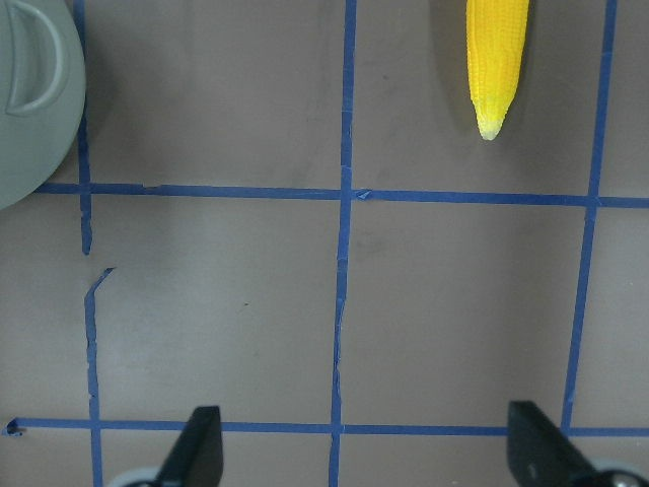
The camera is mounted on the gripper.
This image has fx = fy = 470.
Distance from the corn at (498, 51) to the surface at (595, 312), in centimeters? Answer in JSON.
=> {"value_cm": 27.4}
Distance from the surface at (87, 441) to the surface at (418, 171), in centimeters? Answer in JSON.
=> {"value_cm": 43.1}
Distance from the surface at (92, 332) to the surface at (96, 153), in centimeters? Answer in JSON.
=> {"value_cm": 17.4}
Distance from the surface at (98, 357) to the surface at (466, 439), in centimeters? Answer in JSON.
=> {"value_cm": 38.4}
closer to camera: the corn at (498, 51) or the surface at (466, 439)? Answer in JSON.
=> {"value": "corn at (498, 51)"}
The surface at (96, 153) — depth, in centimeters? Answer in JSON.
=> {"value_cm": 43.4}
